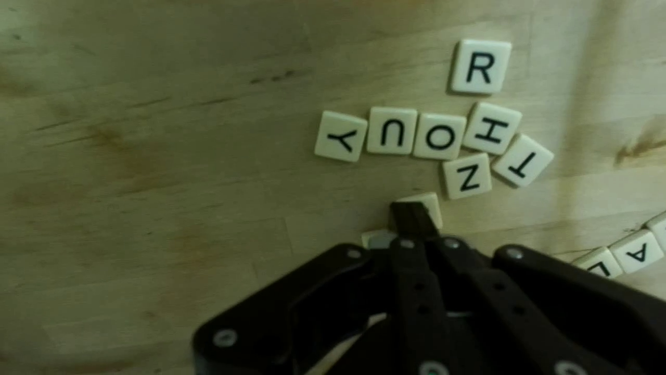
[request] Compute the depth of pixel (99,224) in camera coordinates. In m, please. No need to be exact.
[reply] The depth of pixel (99,224) is 0.18 m.
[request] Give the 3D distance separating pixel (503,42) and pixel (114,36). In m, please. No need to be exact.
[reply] The segment joining pixel (503,42) and pixel (114,36) has a length of 0.14 m.
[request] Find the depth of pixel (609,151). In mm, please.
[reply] Pixel (609,151) sits 163 mm from the camera.
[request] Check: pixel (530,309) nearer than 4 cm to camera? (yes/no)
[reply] No.
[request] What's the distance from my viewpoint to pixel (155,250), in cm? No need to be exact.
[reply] The depth of pixel (155,250) is 19 cm.
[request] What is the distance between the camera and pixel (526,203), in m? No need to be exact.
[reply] Pixel (526,203) sits 0.17 m from the camera.
